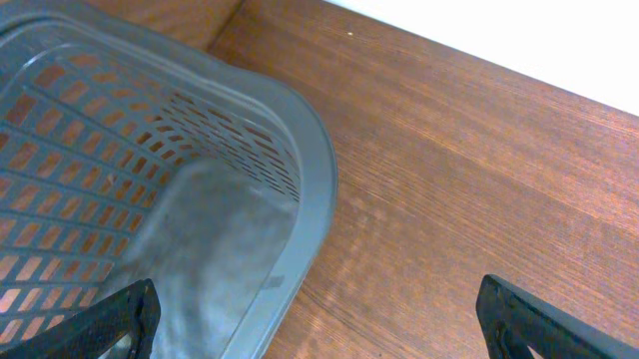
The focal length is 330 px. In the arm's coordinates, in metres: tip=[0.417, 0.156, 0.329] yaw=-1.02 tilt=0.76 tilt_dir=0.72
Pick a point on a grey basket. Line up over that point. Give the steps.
Grey basket: pixel (127, 109)
Going straight down, the gripper lands at: (361, 281)
Gap right in the image ~ -0.231 m
Gap up in the image ~ 0.172 m
Image right, in the arm's axes = (cos(yaw), sin(yaw)) = (cos(-1.02), sin(-1.02)) = (0.523, -0.852)
Image up, in the arm's axes = (-sin(yaw), cos(yaw)) = (0.852, 0.523)
Move = gap right * image right + gap up * image up = -0.231 * (0.523, -0.852) + 0.172 * (0.852, 0.523) = (0.026, 0.287) m
Target = tip + move = (0.417, 0.156) + (0.026, 0.287) = (0.443, 0.443) m
Distance to move = sqrt(0.026**2 + 0.287**2) = 0.288 m
Already lined up (within 0.02 m)? 0.288 >= 0.02, so no
